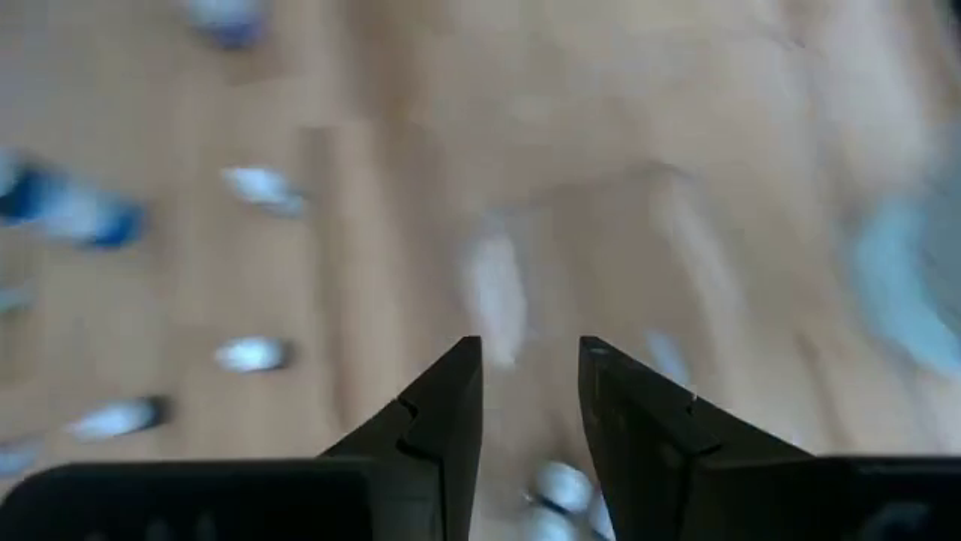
Query: Q: how far are the fingertips from the blue-labelled bottle at pixel (51, 203)? Measure in centimetres.
Result: 28
